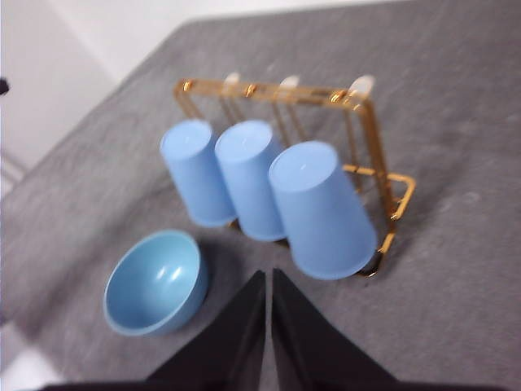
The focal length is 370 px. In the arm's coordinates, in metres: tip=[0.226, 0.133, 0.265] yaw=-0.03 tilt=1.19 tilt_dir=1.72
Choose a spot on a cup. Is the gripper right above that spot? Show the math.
Cup: pixel (331, 235)
Going straight down, the gripper lands: below the picture
Error right in the picture ≈ -0.005 m
Error up in the picture ≈ 0.122 m
Picture right, in the arm's axes = (cos(yaw), sin(yaw)) = (cos(-0.03), sin(-0.03)) = (1.000, -0.030)
Picture up, in the arm's axes = (-sin(yaw), cos(yaw)) = (0.030, 1.000)
Move = error right × picture right + error up × picture up = -0.005 × (1.000, -0.030) + 0.122 × (0.030, 1.000) = (-0.001, 0.122) m
Target = tip + move = (0.226, 0.133) + (-0.001, 0.122) = (0.225, 0.255) m
Distance to move = √((-0.001)² + 0.122²) = 0.122 m
Lined up (within 0.02 m)? 0.122 ≥ 0.02, so no
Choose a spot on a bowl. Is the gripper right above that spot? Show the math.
Bowl: pixel (156, 288)
Going straight down, the gripper lands: below the picture
Error right in the picture ≈ -0.240 m
Error up in the picture ≈ 0.167 m
Picture right, in the arm's axes = (cos(yaw), sin(yaw)) = (cos(-0.03), sin(-0.03)) = (1.000, -0.030)
Picture up, in the arm's axes = (-sin(yaw), cos(yaw)) = (0.030, 1.000)
Move = error right × picture right + error up × picture up = -0.240 × (1.000, -0.030) + 0.167 × (0.030, 1.000) = (-0.235, 0.174) m
Target = tip + move = (0.226, 0.133) + (-0.235, 0.174) = (-0.009, 0.307) m
Distance to move = √((-0.235)² + 0.174²) = 0.292 m
Lined up (within 0.02 m)? 0.292 ≥ 0.02, so no
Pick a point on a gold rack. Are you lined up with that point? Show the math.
Gold rack: pixel (353, 99)
Going straight down, the gripper lands: below the picture
Error right in the picture ≈ 0.044 m
Error up in the picture ≈ 0.178 m
Picture right, in the arm's axes = (cos(yaw), sin(yaw)) = (cos(-0.03), sin(-0.03)) = (1.000, -0.030)
Picture up, in the arm's axes = (-sin(yaw), cos(yaw)) = (0.030, 1.000)
Move = error right × picture right + error up × picture up = 0.044 × (1.000, -0.030) + 0.178 × (0.030, 1.000) = (0.049, 0.177) m
Target = tip + move = (0.226, 0.133) + (0.049, 0.177) = (0.275, 0.310) m
Distance to move = √(0.049² + 0.177²) = 0.184 m
Lined up (within 0.02 m)? 0.184 ≥ 0.02, so no
